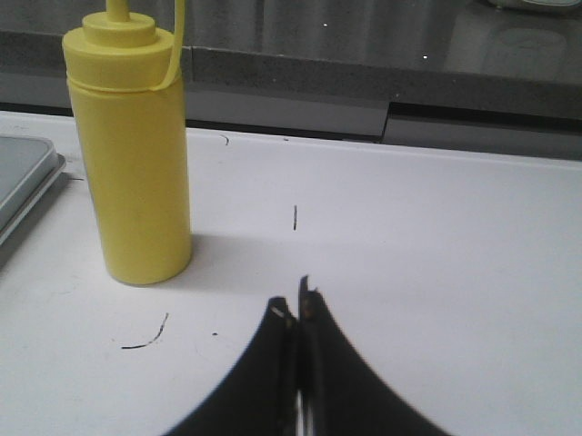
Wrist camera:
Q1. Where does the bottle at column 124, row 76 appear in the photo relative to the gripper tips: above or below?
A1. above

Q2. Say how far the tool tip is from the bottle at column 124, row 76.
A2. approximately 6.9 inches

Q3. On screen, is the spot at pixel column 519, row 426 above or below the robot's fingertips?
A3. below

